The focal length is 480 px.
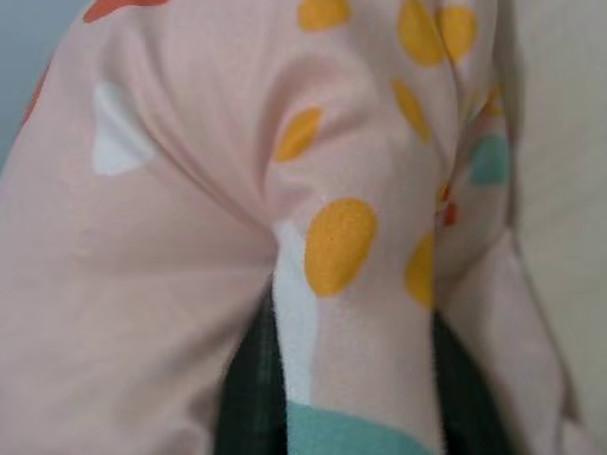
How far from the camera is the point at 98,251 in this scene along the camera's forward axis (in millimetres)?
114

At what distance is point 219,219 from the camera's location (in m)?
0.108

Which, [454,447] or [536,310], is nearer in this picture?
[454,447]

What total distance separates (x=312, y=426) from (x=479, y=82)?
8.8 cm

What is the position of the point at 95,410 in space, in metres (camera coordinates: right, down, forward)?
(-0.043, 0.038, 0.099)

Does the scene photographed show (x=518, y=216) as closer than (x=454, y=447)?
No

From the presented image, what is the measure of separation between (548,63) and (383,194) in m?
0.088

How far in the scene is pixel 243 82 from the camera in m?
0.098

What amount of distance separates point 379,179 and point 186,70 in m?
0.057

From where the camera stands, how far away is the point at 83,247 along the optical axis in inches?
4.56

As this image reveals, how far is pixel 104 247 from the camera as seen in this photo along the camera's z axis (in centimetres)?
11.4

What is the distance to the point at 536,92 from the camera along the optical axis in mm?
133

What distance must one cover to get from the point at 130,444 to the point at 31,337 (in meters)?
0.045

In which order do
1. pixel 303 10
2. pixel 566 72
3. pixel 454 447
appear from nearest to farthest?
pixel 454 447, pixel 303 10, pixel 566 72

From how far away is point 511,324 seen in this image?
10.7cm

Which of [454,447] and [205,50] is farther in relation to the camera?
[205,50]

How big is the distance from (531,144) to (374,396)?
0.299ft

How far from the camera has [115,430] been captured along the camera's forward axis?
9.5 centimetres

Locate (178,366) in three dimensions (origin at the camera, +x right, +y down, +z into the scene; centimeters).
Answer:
(-2.6, 2.9, 9.9)

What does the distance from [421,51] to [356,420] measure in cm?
7.2

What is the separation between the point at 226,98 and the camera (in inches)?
3.96

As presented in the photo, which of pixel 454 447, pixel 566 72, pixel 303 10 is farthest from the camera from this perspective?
pixel 566 72

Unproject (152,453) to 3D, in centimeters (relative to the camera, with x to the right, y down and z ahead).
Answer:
(-2.9, 4.3, 9.1)
